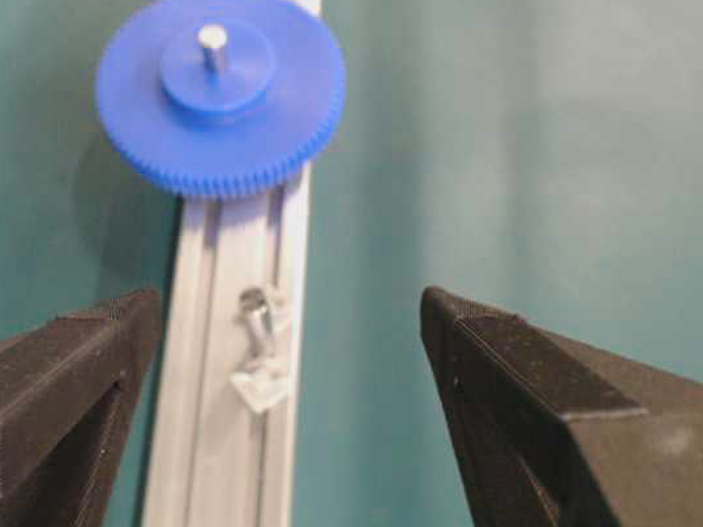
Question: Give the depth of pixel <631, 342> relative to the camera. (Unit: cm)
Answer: roughly 40.1 centimeters

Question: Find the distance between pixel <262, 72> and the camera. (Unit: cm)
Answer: roughly 40.0 centimeters

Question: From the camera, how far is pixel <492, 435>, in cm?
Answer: roughly 13.6 centimeters

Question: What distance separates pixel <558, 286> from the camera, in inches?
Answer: roughly 16.4 inches

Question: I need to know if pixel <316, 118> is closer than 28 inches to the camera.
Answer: yes

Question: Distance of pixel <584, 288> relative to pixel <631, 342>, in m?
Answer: roughly 0.035 meters

